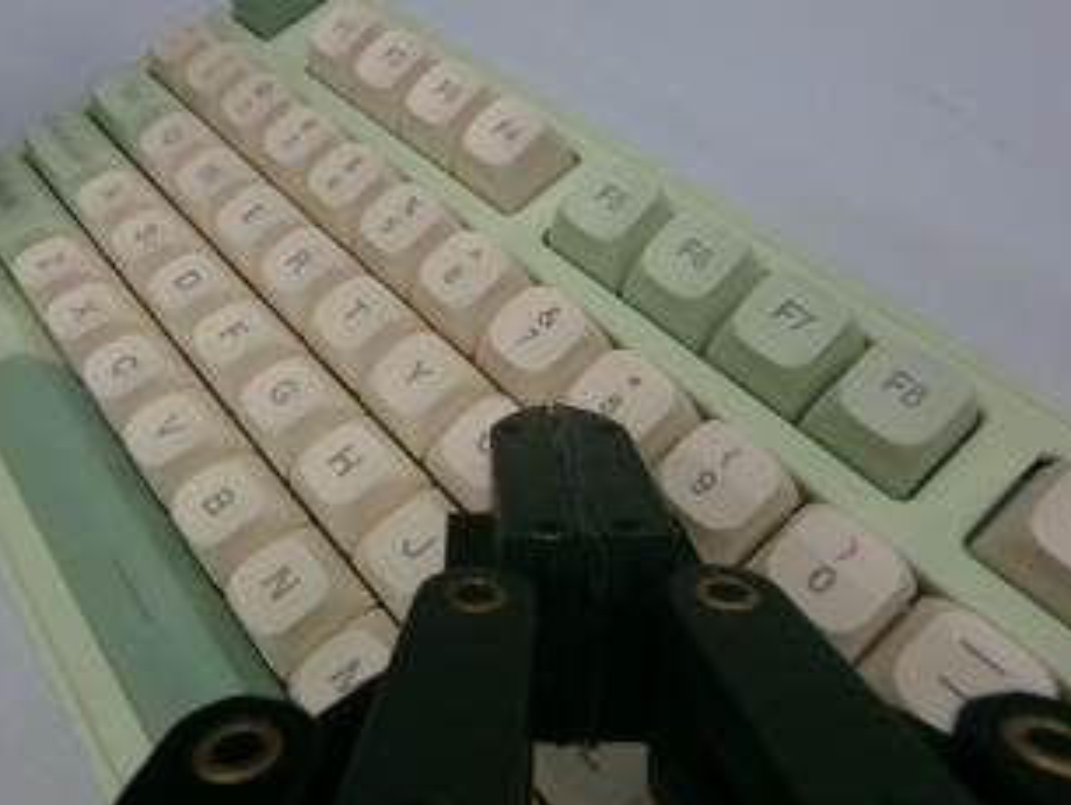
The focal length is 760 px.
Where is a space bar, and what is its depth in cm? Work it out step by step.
Position in the image: (180, 652)
Opposite edges: (70, 582), (166, 519)
Size in pixels = √((166 − 70)² + (582 − 519)²) = 115 px
True size ≈ 1.8 cm
Distance from the camera = focal length × true size ÷ size in pixels = 760 × 1.8 ÷ 115 = 11.9 cm
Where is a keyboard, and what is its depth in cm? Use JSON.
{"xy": [313, 253], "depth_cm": 14.7}
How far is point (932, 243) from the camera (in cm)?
16.6
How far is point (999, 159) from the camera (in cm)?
17.7
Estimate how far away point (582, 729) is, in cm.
7.7
